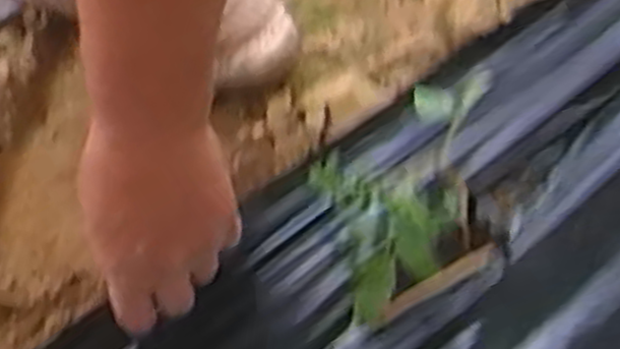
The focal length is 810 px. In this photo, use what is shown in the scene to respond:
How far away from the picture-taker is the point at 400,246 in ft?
1.52

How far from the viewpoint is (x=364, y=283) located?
1.522 feet

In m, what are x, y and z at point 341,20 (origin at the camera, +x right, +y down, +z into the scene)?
(0.024, -0.121, 0.640)

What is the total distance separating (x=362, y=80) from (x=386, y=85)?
0.02 metres

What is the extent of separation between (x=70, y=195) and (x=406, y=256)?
0.766ft

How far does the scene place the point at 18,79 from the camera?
564 millimetres

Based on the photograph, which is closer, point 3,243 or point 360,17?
point 3,243

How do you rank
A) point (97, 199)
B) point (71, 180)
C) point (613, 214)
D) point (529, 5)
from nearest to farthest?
1. point (97, 199)
2. point (613, 214)
3. point (71, 180)
4. point (529, 5)

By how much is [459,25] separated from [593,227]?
0.18 meters

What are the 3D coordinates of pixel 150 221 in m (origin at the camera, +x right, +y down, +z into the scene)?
(-0.077, 0.023, 0.395)

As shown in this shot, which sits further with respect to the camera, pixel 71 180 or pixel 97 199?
pixel 71 180

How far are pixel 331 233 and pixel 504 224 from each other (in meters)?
0.11

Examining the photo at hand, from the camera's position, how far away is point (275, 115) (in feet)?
1.86

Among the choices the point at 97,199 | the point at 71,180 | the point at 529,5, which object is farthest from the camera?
the point at 529,5

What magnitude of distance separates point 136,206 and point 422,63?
0.27 metres

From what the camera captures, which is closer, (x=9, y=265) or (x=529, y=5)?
(x=9, y=265)

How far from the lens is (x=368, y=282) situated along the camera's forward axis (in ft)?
1.52

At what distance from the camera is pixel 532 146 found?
58.6cm

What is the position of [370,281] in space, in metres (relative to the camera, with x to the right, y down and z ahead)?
(0.034, 0.060, 0.462)

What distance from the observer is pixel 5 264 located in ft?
1.69

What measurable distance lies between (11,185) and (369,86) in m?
0.26

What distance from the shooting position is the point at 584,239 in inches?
19.60

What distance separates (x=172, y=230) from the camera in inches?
15.73
